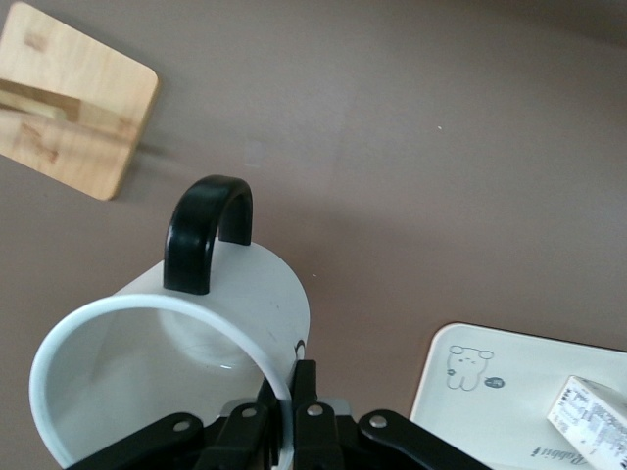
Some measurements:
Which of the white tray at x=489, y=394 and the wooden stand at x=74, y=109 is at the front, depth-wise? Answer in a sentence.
That would be the wooden stand.
